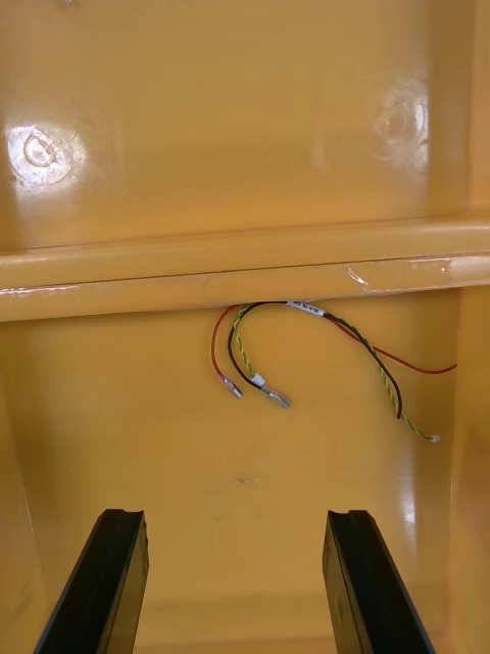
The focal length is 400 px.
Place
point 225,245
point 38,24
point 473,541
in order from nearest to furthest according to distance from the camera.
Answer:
1. point 225,245
2. point 38,24
3. point 473,541

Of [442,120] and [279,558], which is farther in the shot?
[279,558]

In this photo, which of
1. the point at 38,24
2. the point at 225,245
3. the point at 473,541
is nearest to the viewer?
the point at 225,245

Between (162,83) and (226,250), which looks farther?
(162,83)

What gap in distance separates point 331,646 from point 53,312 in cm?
31.1

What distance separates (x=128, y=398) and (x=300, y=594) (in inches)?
7.73

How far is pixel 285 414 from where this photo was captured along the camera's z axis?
0.270 meters

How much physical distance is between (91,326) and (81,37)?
16.7 cm

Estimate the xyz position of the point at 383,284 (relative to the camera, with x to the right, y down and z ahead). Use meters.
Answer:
(0.069, -0.020, 0.189)

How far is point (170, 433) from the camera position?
0.273 m

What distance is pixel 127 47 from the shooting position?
0.225 meters

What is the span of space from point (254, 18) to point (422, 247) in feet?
0.524

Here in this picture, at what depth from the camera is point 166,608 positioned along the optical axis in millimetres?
301

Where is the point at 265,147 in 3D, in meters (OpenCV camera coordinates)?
(0.017, -0.106, 0.237)

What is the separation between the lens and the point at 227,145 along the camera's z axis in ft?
0.776

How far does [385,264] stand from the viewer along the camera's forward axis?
0.187 meters

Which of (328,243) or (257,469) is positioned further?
(257,469)

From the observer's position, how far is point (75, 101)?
0.231 metres

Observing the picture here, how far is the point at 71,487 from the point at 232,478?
0.113 metres

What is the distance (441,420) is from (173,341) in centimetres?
18.8

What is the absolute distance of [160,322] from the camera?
0.259 m

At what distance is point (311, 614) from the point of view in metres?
0.301

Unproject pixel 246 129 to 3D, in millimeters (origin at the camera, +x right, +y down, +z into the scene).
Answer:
(6, -115, 235)
